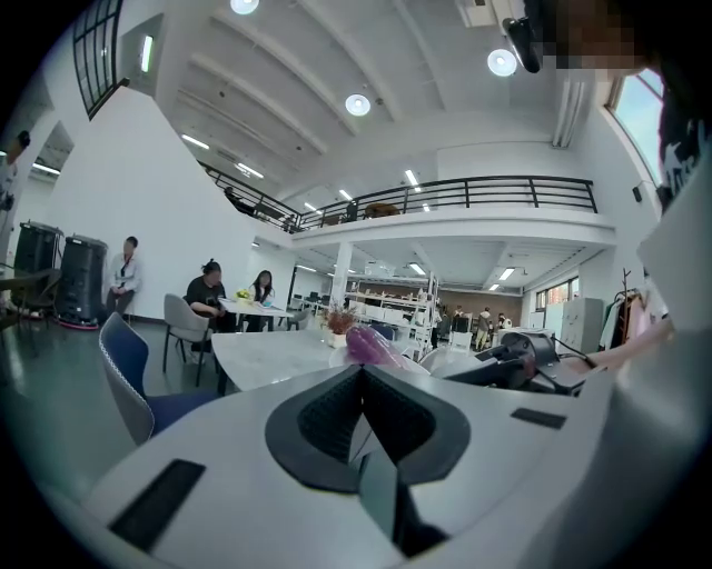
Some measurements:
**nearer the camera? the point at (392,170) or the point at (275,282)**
In this photo, of the point at (392,170) and the point at (275,282), the one closer to the camera is the point at (392,170).

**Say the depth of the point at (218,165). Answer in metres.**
From the lens, the point at (218,165) is about 4.78m away.

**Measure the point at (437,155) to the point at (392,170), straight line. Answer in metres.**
The estimated distance from the point at (392,170) to the point at (437,155) is 2.27m.

